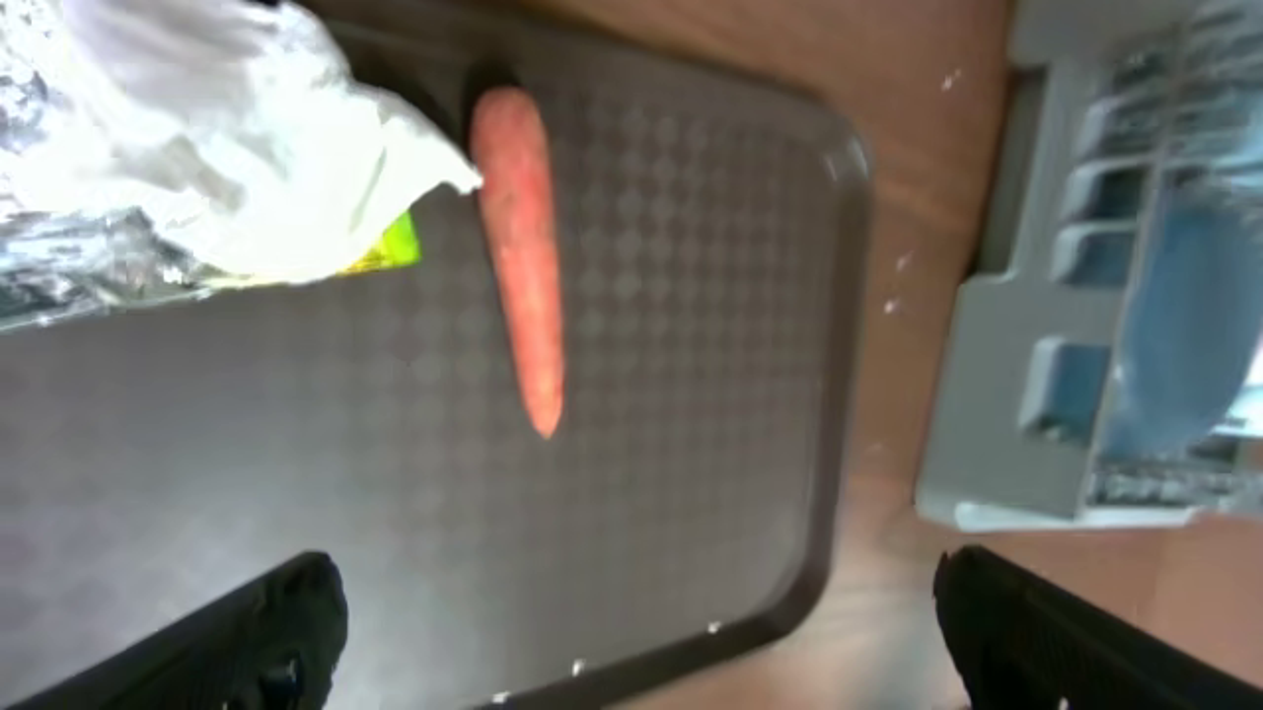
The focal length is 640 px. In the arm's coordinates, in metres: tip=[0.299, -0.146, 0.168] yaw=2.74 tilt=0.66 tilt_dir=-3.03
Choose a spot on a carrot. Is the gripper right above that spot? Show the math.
Carrot: at (506, 135)
Where the gripper would land: (373, 385)
Error right in the picture ≈ 0.040 m
Error up in the picture ≈ 0.090 m
Picture right, in the arm's axes = (cos(yaw), sin(yaw)) = (cos(2.74), sin(2.74)) = (-0.920, 0.391)
Picture up, in the arm's axes = (-sin(yaw), cos(yaw)) = (-0.391, -0.920)
Move = error right × picture right + error up × picture up = 0.040 × (-0.920, 0.391) + 0.090 × (-0.391, -0.920) = (-0.072, -0.067) m
Goal = tip + move = (0.299, -0.146) + (-0.072, -0.067) = (0.227, -0.213) m
Length of the move = √((-0.072)² + (-0.067)²) = 0.098 m
Lined up (within 0.02 m)? 0.098 ≥ 0.02, so no
